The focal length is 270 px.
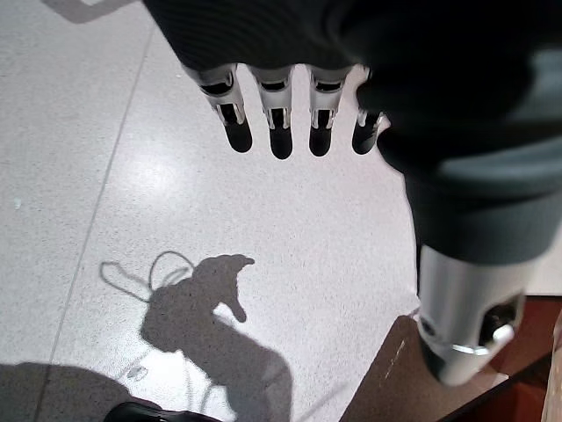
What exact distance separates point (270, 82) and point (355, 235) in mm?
530

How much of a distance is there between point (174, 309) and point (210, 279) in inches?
2.93

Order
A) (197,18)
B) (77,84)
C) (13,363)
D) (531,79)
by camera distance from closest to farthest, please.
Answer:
(531,79) < (197,18) < (13,363) < (77,84)

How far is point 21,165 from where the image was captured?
44.5 centimetres

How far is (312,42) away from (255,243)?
0.487 m

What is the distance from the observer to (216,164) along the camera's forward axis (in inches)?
22.43

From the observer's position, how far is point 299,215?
59.6 cm

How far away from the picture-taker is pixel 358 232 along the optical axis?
0.637 meters

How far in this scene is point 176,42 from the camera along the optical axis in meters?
0.073

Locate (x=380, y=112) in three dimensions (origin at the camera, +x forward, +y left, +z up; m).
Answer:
(0.065, -0.022, 0.027)

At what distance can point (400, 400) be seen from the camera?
54.0 cm

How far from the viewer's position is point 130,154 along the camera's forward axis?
1.690 feet

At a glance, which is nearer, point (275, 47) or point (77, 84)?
point (275, 47)

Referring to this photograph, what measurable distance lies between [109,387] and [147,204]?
0.290 m

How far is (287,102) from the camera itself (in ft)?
0.514

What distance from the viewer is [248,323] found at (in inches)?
19.38

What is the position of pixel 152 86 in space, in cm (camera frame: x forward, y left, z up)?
(57.5, 28.0, 29.2)

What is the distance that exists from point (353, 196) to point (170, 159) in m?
0.413

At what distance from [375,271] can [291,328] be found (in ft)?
0.773

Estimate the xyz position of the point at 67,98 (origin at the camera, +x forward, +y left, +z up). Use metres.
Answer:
(0.504, 0.402, 0.236)

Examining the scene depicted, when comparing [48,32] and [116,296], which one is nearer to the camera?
[116,296]

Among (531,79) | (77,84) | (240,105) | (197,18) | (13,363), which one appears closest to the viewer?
(531,79)

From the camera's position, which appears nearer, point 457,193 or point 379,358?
point 457,193
